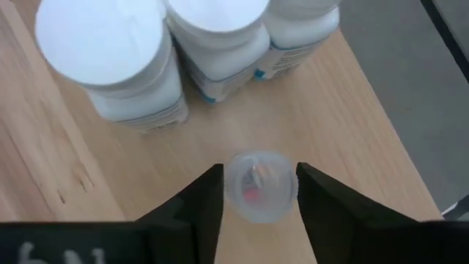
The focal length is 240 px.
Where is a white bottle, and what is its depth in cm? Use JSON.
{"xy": [218, 30], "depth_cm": 8.3}
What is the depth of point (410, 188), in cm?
17.2
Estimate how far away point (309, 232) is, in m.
0.09
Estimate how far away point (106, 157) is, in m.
0.15
